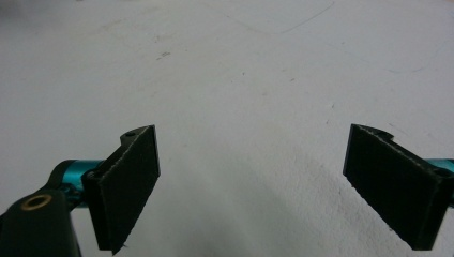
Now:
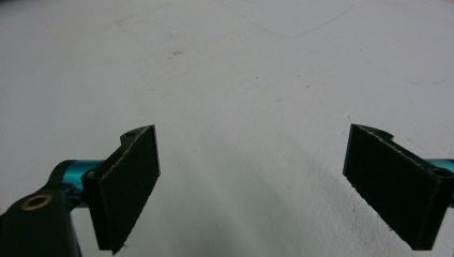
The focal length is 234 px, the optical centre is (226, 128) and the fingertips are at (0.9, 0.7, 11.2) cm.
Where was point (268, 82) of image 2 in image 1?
[254, 78]
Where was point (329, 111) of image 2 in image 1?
[314, 102]
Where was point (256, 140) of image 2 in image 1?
[244, 132]
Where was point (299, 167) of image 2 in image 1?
[286, 156]
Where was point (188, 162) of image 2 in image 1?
[180, 157]
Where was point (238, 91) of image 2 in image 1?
[225, 87]
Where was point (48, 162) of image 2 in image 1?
[43, 163]
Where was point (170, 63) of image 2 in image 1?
[159, 63]
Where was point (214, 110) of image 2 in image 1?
[203, 106]
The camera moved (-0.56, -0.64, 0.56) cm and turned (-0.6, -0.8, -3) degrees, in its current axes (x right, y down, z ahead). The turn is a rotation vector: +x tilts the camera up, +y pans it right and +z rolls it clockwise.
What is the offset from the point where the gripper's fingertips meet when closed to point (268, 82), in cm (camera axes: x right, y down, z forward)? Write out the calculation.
In image 1: (254, 78)
Lens distortion: small
Corrected for the turn = (254, 78) rotated by (0.6, 0.8, 3) degrees = (260, 77)
Shift in x = 260 - 268 = -8 px, too small to triangulate
Depth by eye: about 20.3 cm
Right of the camera = (x - centre x) * depth / focal length = (268 - 226) * 20.3 / 234 = 3.6 cm
Down from the camera = (y - centre y) * depth / focal length = (82 - 128) * 20.3 / 234 = -4.0 cm
From the fingertips = (right, down, depth) - fingertips = (3.6, -4.0, 20.3) - (0.9, 0.7, 11.2) = (2.7, -4.7, 9.1) cm
Would closing now pinch that exact spot? no
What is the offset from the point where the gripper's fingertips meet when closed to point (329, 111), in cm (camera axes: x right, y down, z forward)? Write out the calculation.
In image 1: (314, 102)
Lens distortion: small
Corrected for the turn = (314, 102) rotated by (0.6, 0.8, 3) degrees = (319, 104)
Shift in x = 319 - 329 = -10 px
Pixels from centre = 319 - 226 = 93 px
Depth = (focal length * move right - pixels from centre * move ahead) / shift = (234 * (-0.56) - 93 * 0.56) / (-10) = (-131.04 - 52.08) / (-10) = -183.12 / (-10) = 18.3 cm
Right of the camera = (x - centre x) * depth / focal length = (329 - 226) * 18.3 / 234 = 8.1 cm
Down from the camera = (y - centre y) * depth / focal length = (111 - 128) * 18.3 / 234 = -1.3 cm
From the fingertips = (right, down, depth) - fingertips = (8.1, -1.3, 18.3) - (0.9, 0.7, 11.2) = (7.2, -2.0, 7.1) cm
Would closing now pinch that exact spot? no
